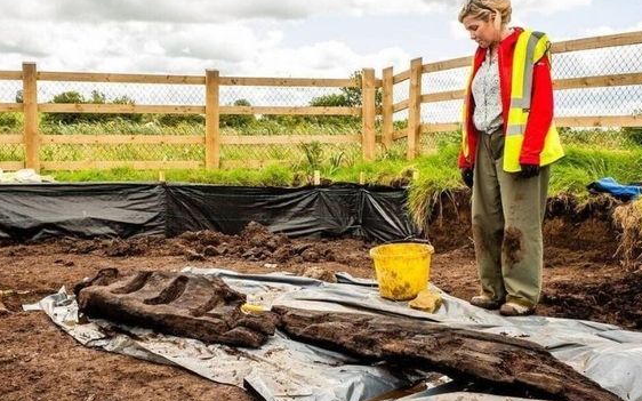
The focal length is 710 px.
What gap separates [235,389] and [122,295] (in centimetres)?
130

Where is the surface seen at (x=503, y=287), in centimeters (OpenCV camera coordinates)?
(115, 55, 454)

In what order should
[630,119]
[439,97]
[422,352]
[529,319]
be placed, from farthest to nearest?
[439,97] → [630,119] → [529,319] → [422,352]

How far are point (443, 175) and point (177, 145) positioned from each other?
5979 millimetres

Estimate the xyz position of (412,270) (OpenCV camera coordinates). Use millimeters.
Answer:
(582, 441, 4532)

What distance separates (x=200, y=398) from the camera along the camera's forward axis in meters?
3.07

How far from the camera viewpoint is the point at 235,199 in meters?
8.31

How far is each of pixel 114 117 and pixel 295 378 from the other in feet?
54.5

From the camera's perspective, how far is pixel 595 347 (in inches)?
136

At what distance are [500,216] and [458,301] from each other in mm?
584

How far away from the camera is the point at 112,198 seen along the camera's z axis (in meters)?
8.27

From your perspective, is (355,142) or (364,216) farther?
(355,142)

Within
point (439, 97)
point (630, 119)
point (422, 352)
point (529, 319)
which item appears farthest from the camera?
point (439, 97)

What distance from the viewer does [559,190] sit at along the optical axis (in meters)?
6.74

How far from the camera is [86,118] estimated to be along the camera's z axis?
1964 centimetres

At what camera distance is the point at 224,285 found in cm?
441

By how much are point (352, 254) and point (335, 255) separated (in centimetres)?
27

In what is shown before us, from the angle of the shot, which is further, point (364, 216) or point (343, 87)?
point (343, 87)

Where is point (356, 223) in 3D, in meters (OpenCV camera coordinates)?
(0.42, 0.27, 8.32)

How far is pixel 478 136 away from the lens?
175 inches

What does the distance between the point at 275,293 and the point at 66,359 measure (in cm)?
163

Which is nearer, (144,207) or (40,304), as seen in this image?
(40,304)

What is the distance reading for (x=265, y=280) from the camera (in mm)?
5257
